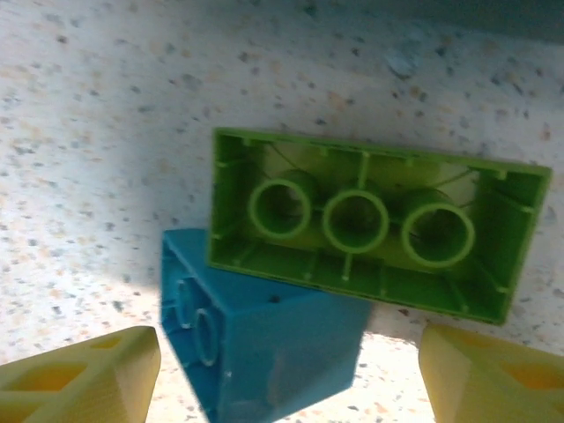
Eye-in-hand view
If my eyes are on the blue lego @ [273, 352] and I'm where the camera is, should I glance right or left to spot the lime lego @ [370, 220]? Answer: right
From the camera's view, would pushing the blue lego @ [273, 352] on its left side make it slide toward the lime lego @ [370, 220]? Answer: yes
